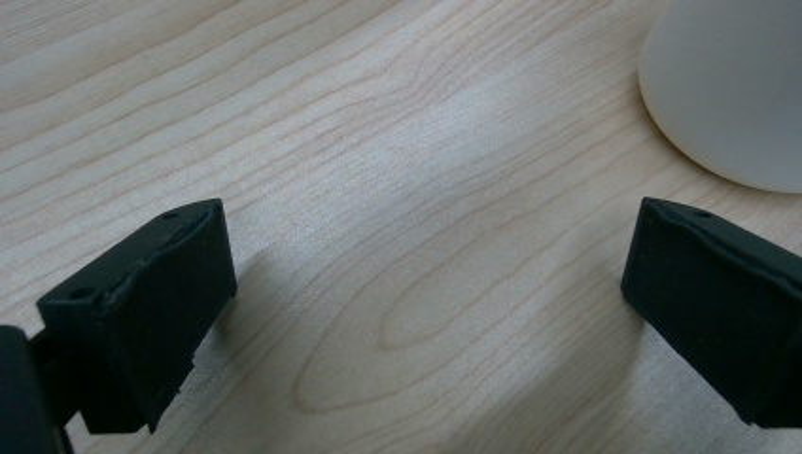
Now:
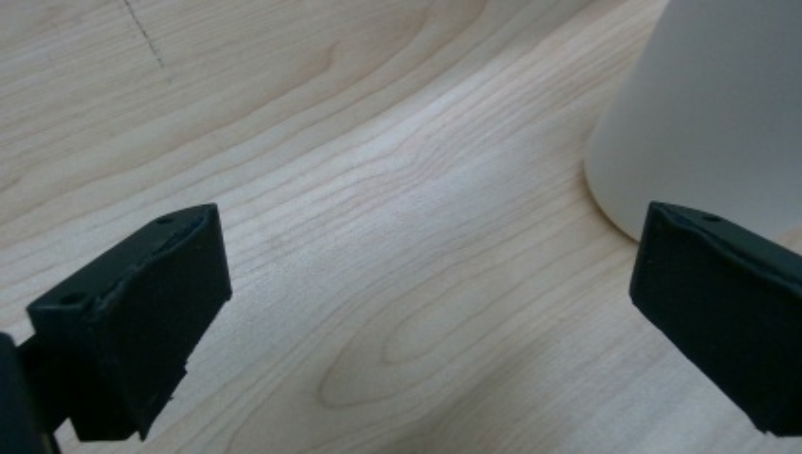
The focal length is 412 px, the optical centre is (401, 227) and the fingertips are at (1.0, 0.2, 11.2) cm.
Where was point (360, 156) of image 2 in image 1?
[341, 76]
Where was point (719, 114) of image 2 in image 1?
out of view
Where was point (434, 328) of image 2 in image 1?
[449, 297]
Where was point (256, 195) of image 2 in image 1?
[203, 131]
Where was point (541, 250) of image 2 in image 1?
[587, 189]
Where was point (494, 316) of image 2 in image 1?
[531, 278]
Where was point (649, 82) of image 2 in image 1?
out of view
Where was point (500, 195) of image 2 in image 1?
[528, 121]
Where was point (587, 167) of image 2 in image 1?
[642, 81]
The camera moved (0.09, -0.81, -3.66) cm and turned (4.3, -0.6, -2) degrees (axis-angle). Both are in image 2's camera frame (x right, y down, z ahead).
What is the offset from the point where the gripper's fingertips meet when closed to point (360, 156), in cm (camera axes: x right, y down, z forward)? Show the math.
Match in image 1: (341, 76)
Lens distortion: small
Without the rotation = (341, 76) rotated by (-4.3, 0.6, 2) degrees = (351, 109)
Shift in y = 109 - 156 = -47 px
Pixels from centre = 109 - 227 = -118 px
Depth = (focal length * move down - pixels from centre * move ahead) / shift = (412 * (-0.81) - (-118) * (-3.66)) / (-47) = (-333.72 - 431.88) / (-47) = -765.6 / (-47) = 16.3 cm
Right of the camera = (x - centre x) * depth / focal length = (360 - 401) * 16.3 / 412 = -1.6 cm
Down from the camera = (y - centre y) * depth / focal length = (156 - 227) * 16.3 / 412 = -2.8 cm
From the fingertips = (right, down, depth) - fingertips = (-1.6, -2.8, 16.3) - (1.0, 0.2, 11.2) = (-2.6, -3.0, 5.1) cm
Between the fingers? no
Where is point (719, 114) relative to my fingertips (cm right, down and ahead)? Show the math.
Match in image 1: out of view, so can't triangulate
Estimated depth ~ 10.2 cm
Right of the camera = (x - centre x) * depth / focal length = (719 - 401) * 10.2 / 412 = 7.9 cm
Down from the camera = (y - centre y) * depth / focal length = (114 - 227) * 10.2 / 412 = -2.8 cm
From the fingertips = (right, down, depth) - fingertips = (7.9, -2.8, 10.2) - (1.0, 0.2, 11.2) = (6.9, -3.0, -1.0) cm
Between the fingers? no
